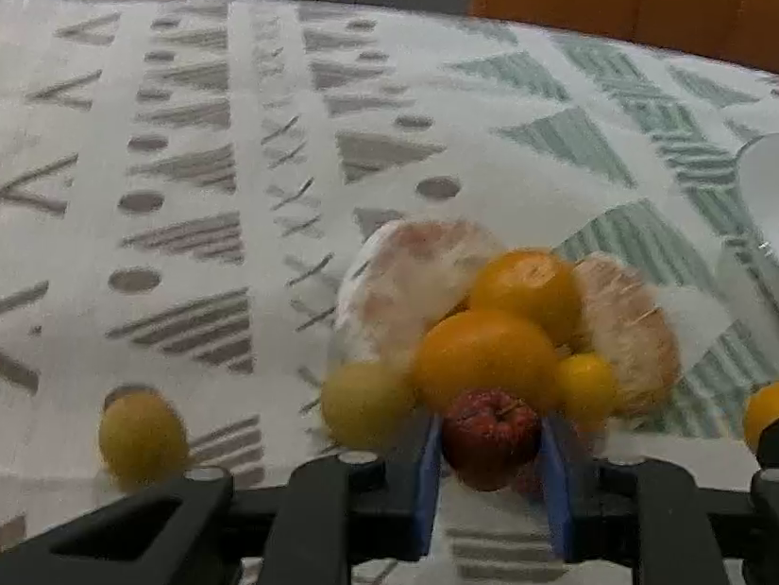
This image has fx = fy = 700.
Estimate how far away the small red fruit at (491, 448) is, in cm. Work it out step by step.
Actual size ≈ 2.1 cm
Edges: (491, 389), (491, 491)
Size in pixels = 491 - 389 = 102 px
Distance from the camera = focal length × actual size / size in pixels = 700 × 2.1 / 102 = 14.4 cm
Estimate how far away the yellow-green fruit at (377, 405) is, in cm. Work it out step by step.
Actual size ≈ 2.7 cm
Edges: (320, 405), (415, 405)
Size in pixels = 415 - 320 = 95 px
Distance from the camera = focal length × actual size / size in pixels = 700 × 2.7 / 95 = 19.9 cm
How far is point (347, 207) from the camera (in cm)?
27.8
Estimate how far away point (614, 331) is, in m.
0.25
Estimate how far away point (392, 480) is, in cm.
10.4
